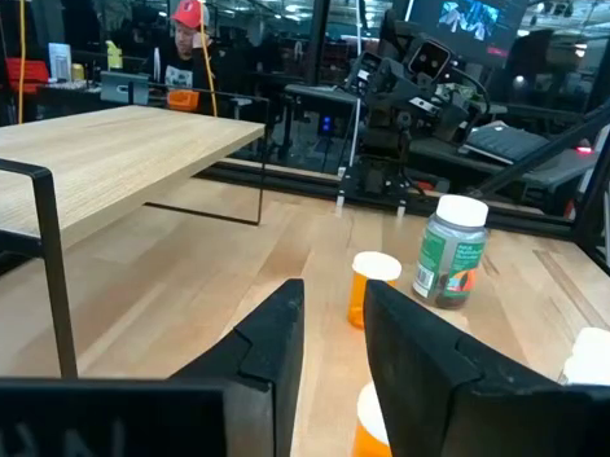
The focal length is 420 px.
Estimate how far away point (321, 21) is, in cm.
172.5
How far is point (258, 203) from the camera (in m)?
0.743
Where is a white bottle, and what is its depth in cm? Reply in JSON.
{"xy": [597, 361], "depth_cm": 31.5}
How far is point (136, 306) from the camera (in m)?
0.413
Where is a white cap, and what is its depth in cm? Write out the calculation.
Pixel: (459, 210)
Edge pixels: (438, 204), (486, 216)
Apparent size = sqrt((486 - 438)^2 + (216 - 204)^2) = 49 px
Physical size ≈ 5.2 cm
Distance = focal length * physical size / apparent size = 420 * 5.2 / 49 = 44.6 cm
